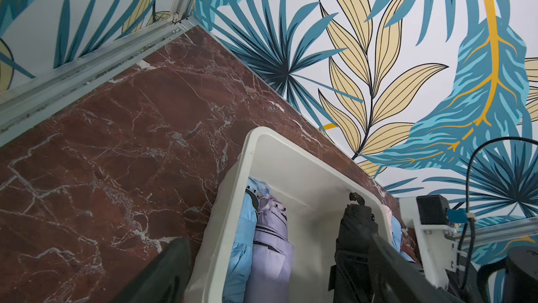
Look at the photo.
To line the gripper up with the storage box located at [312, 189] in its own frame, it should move 7 cm to the right and 19 cm down.
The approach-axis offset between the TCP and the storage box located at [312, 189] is 24 cm.
